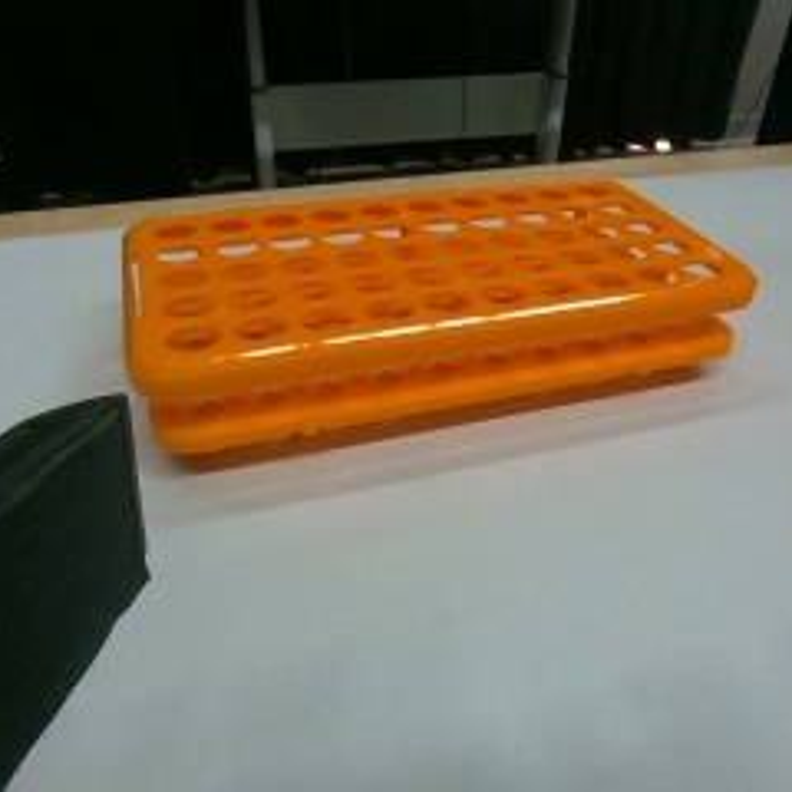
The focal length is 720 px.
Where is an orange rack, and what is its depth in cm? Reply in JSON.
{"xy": [338, 315], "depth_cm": 26.0}
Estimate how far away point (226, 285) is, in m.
0.27
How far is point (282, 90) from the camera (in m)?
1.67
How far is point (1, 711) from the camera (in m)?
0.07
